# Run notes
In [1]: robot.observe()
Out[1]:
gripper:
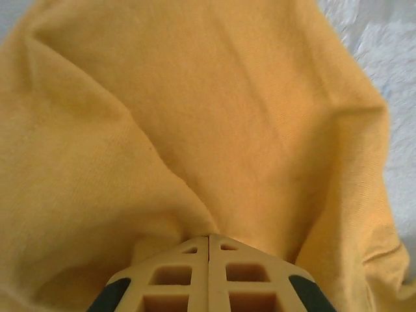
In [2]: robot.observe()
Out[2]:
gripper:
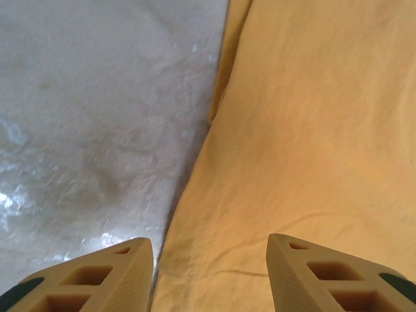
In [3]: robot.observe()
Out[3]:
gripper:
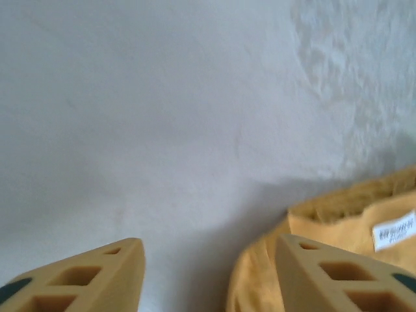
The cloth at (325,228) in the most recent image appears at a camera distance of 0.162 meters.
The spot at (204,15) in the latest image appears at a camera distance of 0.137 meters.
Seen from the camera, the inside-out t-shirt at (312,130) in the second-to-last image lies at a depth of 0.145 meters.
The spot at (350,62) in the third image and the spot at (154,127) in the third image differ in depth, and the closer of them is the spot at (154,127) in the third image.
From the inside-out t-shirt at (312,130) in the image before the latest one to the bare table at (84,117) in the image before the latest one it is 0.118 meters.
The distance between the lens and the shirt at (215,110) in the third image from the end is 0.098 meters.
